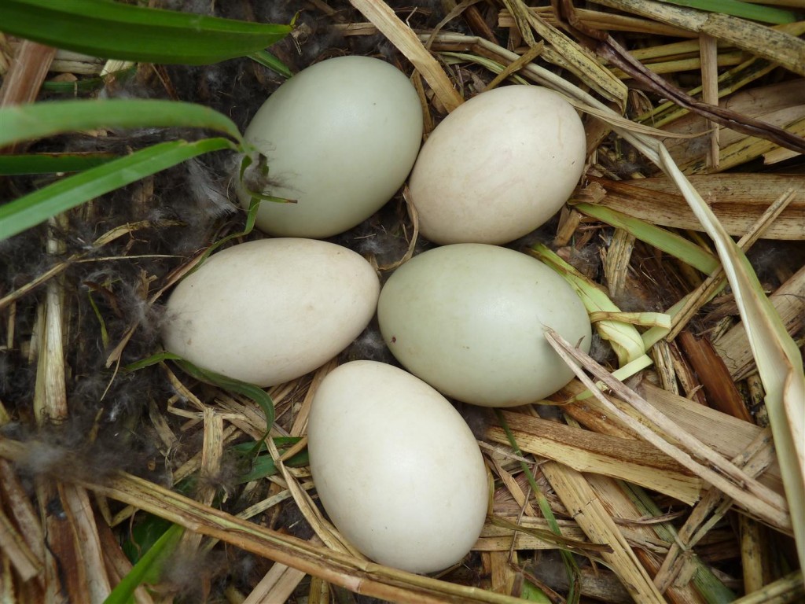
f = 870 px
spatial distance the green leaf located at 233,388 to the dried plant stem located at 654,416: 4.2 inches
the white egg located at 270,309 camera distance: 8.8 inches
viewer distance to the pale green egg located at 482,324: 8.7 inches
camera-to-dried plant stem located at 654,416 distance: 8.4 inches
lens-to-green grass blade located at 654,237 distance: 9.5 inches
